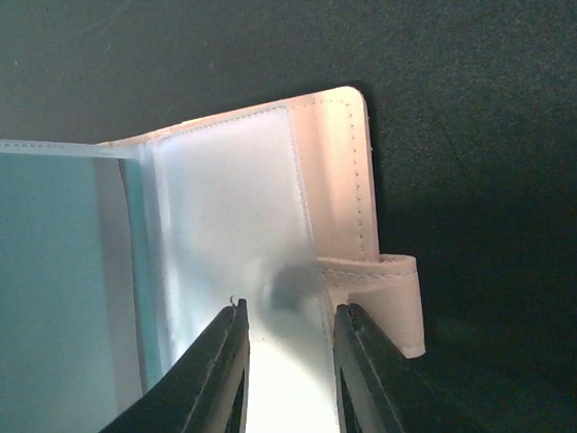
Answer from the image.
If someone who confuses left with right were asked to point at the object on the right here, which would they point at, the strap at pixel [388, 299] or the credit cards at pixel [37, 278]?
The credit cards
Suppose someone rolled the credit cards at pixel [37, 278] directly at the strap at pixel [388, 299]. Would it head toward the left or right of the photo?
Right
